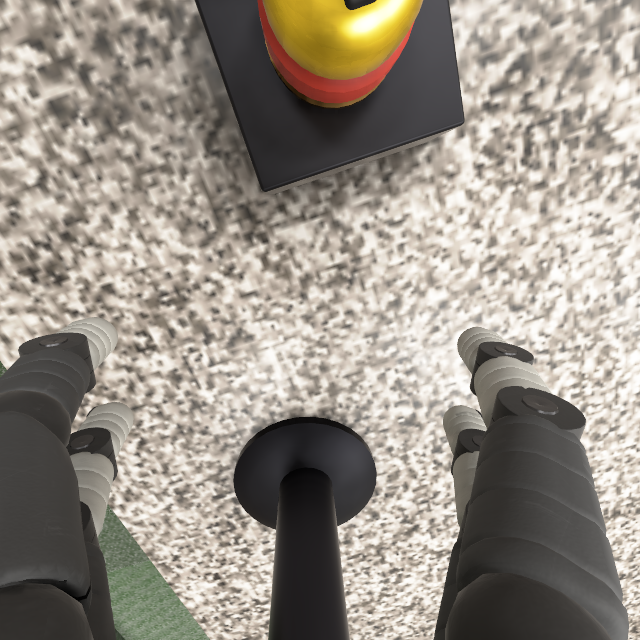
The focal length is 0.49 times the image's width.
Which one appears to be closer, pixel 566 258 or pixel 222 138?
pixel 222 138

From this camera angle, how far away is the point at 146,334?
22.8cm

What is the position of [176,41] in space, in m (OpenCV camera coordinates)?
(-0.076, -0.148, 0.173)

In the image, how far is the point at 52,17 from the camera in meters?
0.17

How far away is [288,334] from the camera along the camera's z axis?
9.21 inches

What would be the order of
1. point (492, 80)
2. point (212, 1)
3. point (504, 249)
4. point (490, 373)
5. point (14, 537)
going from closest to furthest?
1. point (14, 537)
2. point (490, 373)
3. point (212, 1)
4. point (492, 80)
5. point (504, 249)

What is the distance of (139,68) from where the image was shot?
176mm

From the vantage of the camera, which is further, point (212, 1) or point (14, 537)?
point (212, 1)

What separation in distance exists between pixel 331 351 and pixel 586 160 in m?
0.20

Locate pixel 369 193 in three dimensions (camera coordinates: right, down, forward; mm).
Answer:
(31, -80, 204)

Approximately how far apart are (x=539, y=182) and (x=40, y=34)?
295 millimetres

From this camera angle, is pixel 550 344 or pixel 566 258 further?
pixel 550 344

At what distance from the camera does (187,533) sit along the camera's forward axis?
29.5 cm

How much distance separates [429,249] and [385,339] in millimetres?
70

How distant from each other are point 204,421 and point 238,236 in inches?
5.77

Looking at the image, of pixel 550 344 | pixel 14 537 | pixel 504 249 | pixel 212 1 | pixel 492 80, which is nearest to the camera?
pixel 14 537

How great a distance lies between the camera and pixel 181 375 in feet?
0.79

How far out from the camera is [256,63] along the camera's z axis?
0.449 feet

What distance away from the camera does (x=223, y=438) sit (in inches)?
10.30

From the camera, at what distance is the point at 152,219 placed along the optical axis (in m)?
0.20

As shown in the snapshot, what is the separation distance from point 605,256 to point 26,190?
1.238 ft

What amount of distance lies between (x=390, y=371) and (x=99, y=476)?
19.3 cm

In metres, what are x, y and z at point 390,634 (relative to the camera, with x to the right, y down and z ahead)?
(0.079, 0.355, 0.366)
